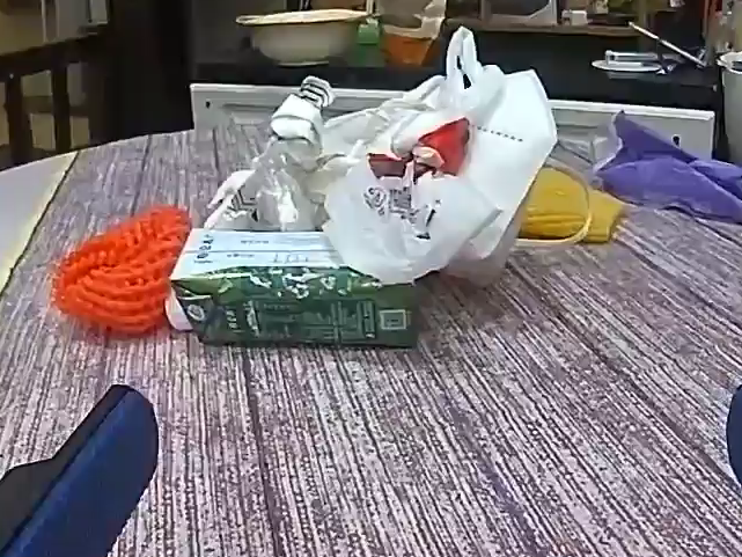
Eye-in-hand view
With the gripper fingers opening to 3 inches, is the green carton at (x=243, y=287) too wide to fit between them? Answer in JSON. Answer: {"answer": false}
Measured against the white plastic bag at (x=397, y=229), does the green carton at (x=243, y=287) sit left or right in the frame? Answer in JSON. Answer: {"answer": "left"}
